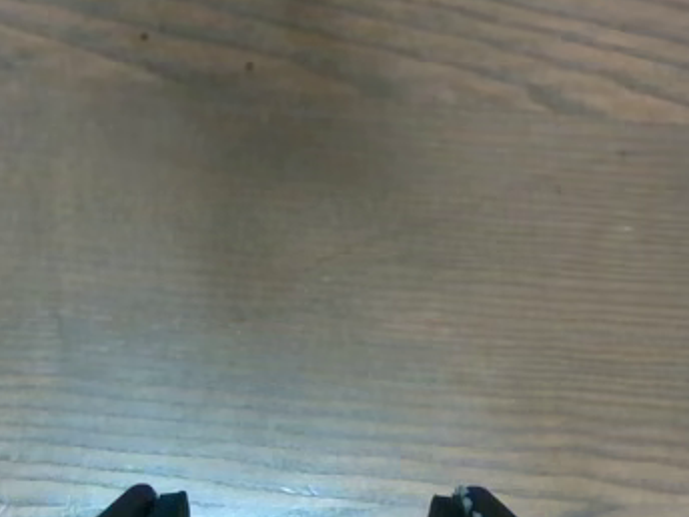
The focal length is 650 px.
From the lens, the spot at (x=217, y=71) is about 0.286 metres away.
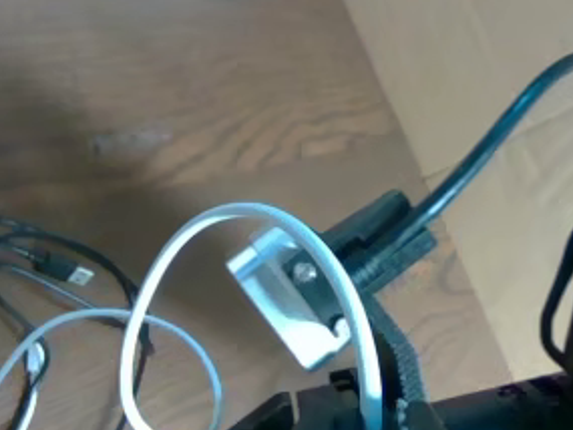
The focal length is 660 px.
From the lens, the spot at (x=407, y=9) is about 0.919 metres away.
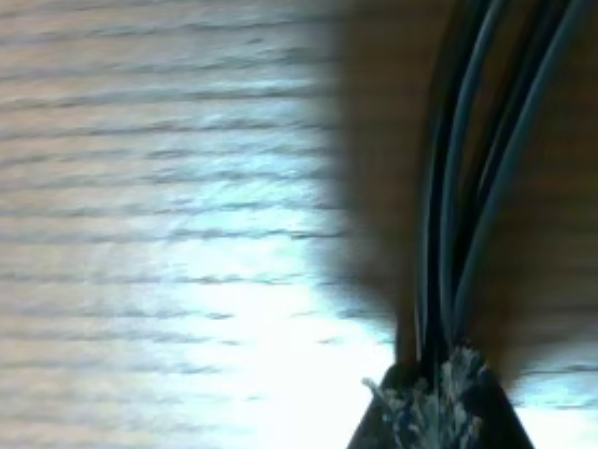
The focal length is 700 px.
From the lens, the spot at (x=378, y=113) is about 0.082 metres away.
